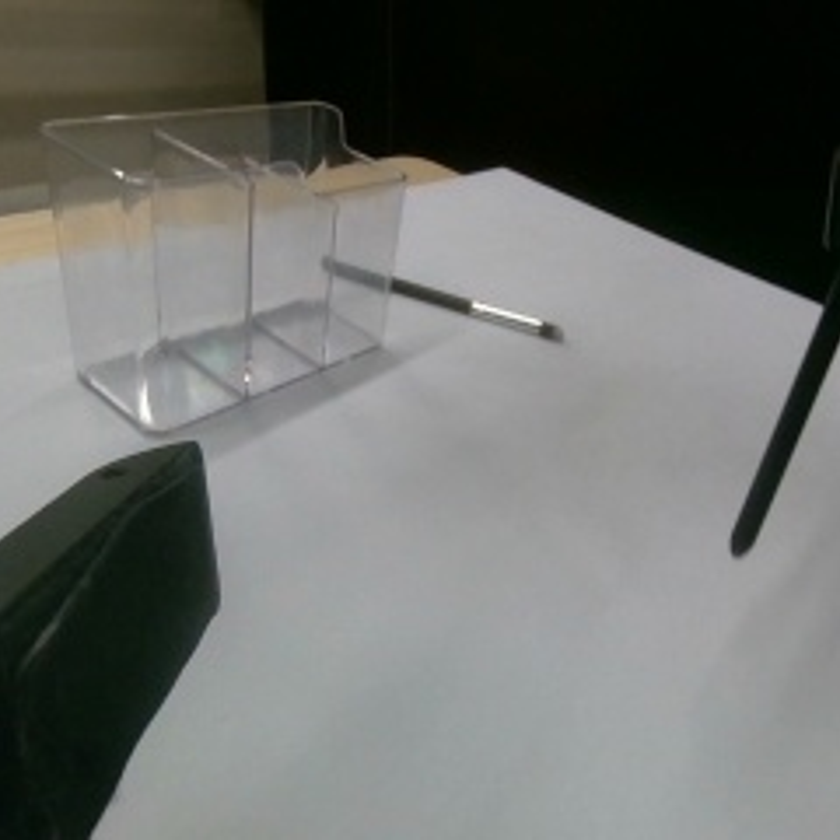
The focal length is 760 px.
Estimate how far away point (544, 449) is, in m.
0.33
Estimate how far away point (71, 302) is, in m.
0.28
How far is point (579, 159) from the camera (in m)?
1.03
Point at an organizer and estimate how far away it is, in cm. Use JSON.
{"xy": [225, 215], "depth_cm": 25.9}
